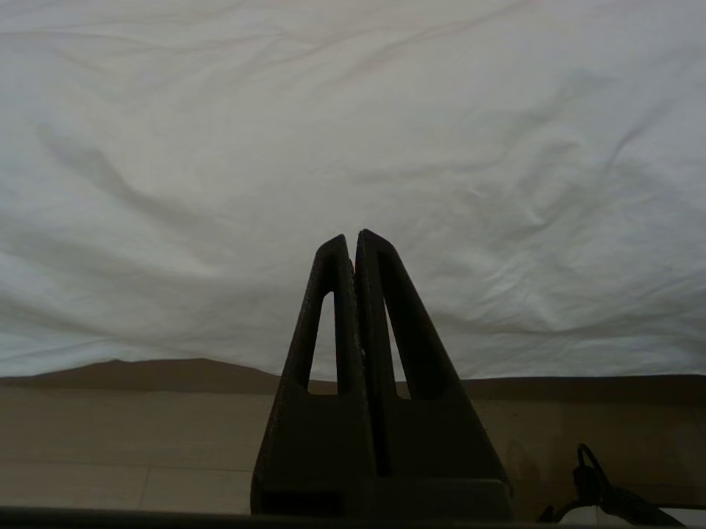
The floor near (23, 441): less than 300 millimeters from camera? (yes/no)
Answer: No.
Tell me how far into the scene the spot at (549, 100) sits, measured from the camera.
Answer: ~331 millimeters.
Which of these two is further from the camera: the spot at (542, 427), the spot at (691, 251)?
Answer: The spot at (542, 427).
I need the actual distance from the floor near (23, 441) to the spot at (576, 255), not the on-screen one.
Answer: ~849 millimeters.
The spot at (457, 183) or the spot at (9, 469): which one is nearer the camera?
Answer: The spot at (457, 183).
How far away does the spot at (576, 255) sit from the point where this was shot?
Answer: ~353 millimeters.
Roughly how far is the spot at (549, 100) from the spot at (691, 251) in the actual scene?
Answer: ~140 millimeters.
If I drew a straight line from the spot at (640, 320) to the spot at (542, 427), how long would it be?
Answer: ~480 millimeters.
